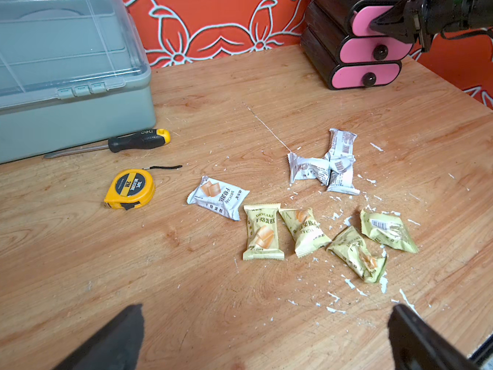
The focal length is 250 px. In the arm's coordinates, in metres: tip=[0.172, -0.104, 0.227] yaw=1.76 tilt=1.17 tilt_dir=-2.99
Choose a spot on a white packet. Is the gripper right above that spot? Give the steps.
White packet: pixel (216, 196)
Going straight down, the gripper lands at: (243, 367)
Error right in the image ≈ -0.049 m
Error up in the image ≈ 0.194 m
Image right, in the arm's axes = (cos(yaw), sin(yaw)) = (cos(1.76), sin(1.76)) = (-0.188, 0.982)
Image up, in the arm's axes = (-sin(yaw), cos(yaw)) = (-0.982, -0.188)
Move = error right × image right + error up × image up = -0.049 × (-0.188, 0.982) + 0.194 × (-0.982, -0.188) = (-0.181, -0.085) m
Target = tip + move = (0.172, -0.104) + (-0.181, -0.085) = (-0.009, -0.189) m
Length of the move = √((-0.181)² + (-0.085)²) = 0.200 m
Lined up (within 0.02 m)? 0.200 ≥ 0.02, so no
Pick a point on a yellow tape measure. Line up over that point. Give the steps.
Yellow tape measure: pixel (131, 193)
Going straight down, the gripper lands at: (243, 367)
Error right in the image ≈ -0.170 m
Error up in the image ≈ 0.188 m
Image right, in the arm's axes = (cos(yaw), sin(yaw)) = (cos(1.76), sin(1.76)) = (-0.188, 0.982)
Image up, in the arm's axes = (-sin(yaw), cos(yaw)) = (-0.982, -0.188)
Move = error right × image right + error up × image up = -0.170 × (-0.188, 0.982) + 0.188 × (-0.982, -0.188) = (-0.153, -0.202) m
Target = tip + move = (0.172, -0.104) + (-0.153, -0.202) = (0.019, -0.306) m
Length of the move = √((-0.153)² + (-0.202)²) = 0.253 m
Already lined up (within 0.02 m)? 0.253 ≥ 0.02, so no
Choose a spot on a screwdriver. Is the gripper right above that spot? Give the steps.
Screwdriver: pixel (147, 139)
Going straight down, the gripper lands at: (243, 367)
Error right in the image ≈ -0.175 m
Error up in the image ≈ 0.291 m
Image right, in the arm's axes = (cos(yaw), sin(yaw)) = (cos(1.76), sin(1.76)) = (-0.188, 0.982)
Image up, in the arm's axes = (-sin(yaw), cos(yaw)) = (-0.982, -0.188)
Move = error right × image right + error up × image up = -0.175 × (-0.188, 0.982) + 0.291 × (-0.982, -0.188) = (-0.253, -0.227) m
Target = tip + move = (0.172, -0.104) + (-0.253, -0.227) = (-0.081, -0.331) m
Length of the move = √((-0.253)² + (-0.227)²) = 0.340 m
Lined up (within 0.02 m)? 0.340 ≥ 0.02, so no
